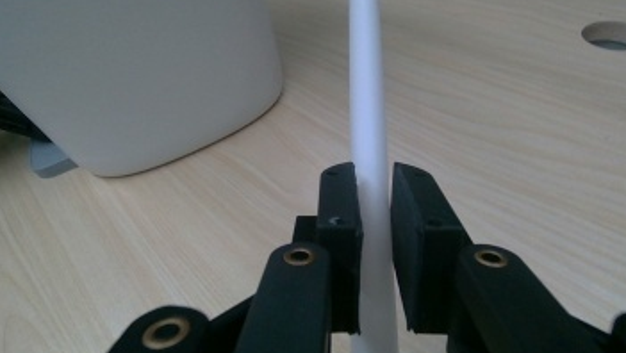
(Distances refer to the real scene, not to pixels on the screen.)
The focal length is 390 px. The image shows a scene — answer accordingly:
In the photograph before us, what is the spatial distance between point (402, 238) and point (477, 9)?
363mm

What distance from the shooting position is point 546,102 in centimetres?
26.4

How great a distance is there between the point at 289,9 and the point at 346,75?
163 millimetres

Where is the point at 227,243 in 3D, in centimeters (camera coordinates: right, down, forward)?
(-5.0, 4.0, 23.6)

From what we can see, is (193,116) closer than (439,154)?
No

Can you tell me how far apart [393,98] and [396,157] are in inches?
2.52

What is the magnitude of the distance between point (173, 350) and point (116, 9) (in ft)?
0.698

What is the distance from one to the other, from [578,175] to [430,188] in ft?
0.611

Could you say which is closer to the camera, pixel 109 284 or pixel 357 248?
pixel 357 248

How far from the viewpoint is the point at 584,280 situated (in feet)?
0.592

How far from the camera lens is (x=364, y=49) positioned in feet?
0.433

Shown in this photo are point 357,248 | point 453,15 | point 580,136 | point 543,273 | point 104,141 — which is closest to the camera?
point 357,248

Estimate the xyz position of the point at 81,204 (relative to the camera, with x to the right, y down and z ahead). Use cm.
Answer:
(-16.4, 1.9, 28.4)

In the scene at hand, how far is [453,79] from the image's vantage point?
30.1cm

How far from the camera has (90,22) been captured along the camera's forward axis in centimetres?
21.0

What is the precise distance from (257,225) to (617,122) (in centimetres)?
24.2

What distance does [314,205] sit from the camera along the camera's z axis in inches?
9.53

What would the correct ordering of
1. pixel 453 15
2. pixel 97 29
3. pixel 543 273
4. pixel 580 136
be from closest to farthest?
1. pixel 543 273
2. pixel 97 29
3. pixel 580 136
4. pixel 453 15

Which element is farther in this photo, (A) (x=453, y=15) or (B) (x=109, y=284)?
(A) (x=453, y=15)

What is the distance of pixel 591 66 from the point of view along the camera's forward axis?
281mm

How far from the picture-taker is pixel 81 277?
240 mm

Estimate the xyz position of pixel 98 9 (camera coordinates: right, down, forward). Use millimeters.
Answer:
(-113, -88, 208)

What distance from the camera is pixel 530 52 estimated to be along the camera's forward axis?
306 millimetres
